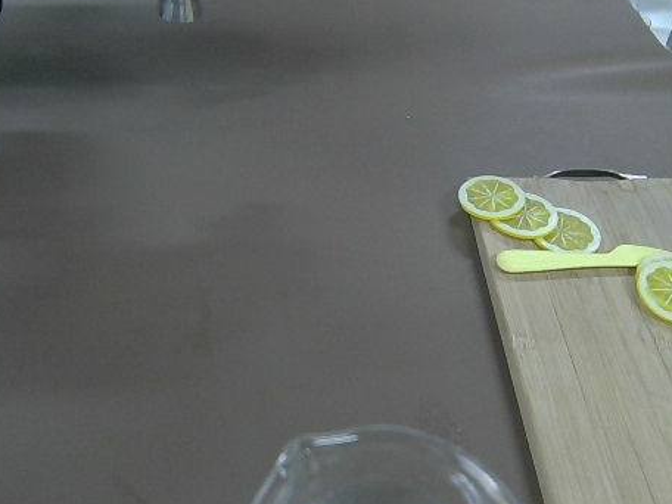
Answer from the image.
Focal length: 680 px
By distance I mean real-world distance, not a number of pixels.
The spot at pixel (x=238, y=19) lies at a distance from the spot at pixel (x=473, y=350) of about 54 cm.
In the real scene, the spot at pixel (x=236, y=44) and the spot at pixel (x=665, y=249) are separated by 51 cm, point to point.
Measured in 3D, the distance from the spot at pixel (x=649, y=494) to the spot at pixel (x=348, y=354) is 22 cm.
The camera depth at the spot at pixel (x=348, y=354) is 51 cm.
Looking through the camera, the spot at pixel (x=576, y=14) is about 89 cm away.
